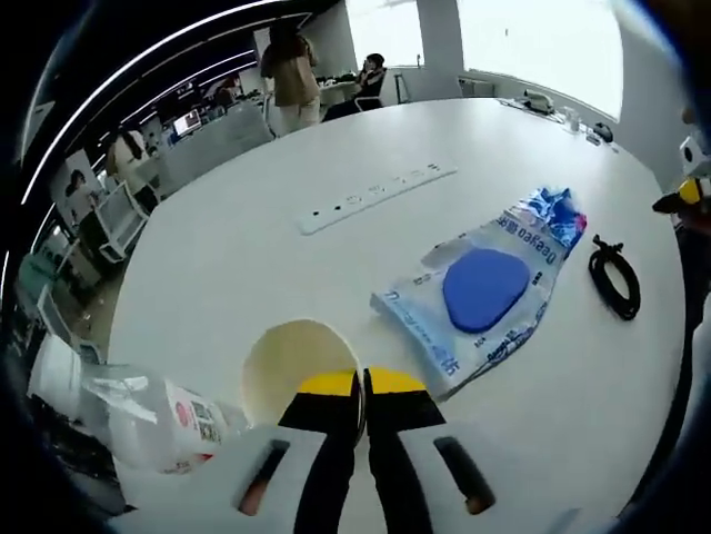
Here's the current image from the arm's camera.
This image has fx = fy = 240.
- i need the depth for the white bench at (278,267)
A: 27.6 cm
B: 15.6 cm
- A
- i need the depth for pixel (337,254)
A: 15.4 cm
B: 27.7 cm
- B
- i need the depth for pixel (401,378)
A: 5.7 cm
B: 15.7 cm
C: 9.4 cm
- C
- i need the depth for pixel (246,270)
A: 16.5 cm
B: 28.2 cm
- B
- i need the depth for pixel (486,375)
A: 15.8 cm
B: 26.7 cm
C: 9.4 cm
- A
- i need the depth for pixel (332,114)
A: 50.1 cm
B: 530.5 cm
C: 241.6 cm
D: 110.0 cm
- C
- What's the distance to pixel (216,126) from the camera position?
A: 65.7 cm
B: 21.2 cm
C: 37.3 cm
- A
- What's the range from the camera to pixel (264,174)?
A: 49.3 cm
B: 22.8 cm
- A
